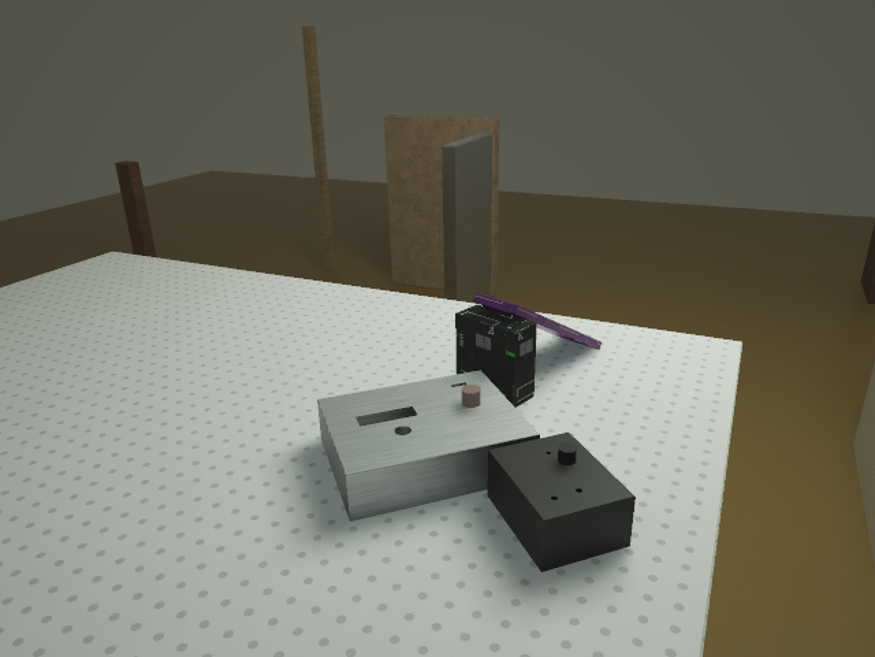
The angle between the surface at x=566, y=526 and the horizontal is 90°.
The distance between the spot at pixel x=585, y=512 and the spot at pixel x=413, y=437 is 170mm.
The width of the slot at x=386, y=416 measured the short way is 18mm.
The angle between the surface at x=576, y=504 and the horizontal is 2°.
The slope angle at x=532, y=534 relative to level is 90°.
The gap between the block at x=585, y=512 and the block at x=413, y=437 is 8mm.
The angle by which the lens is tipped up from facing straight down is 67°.
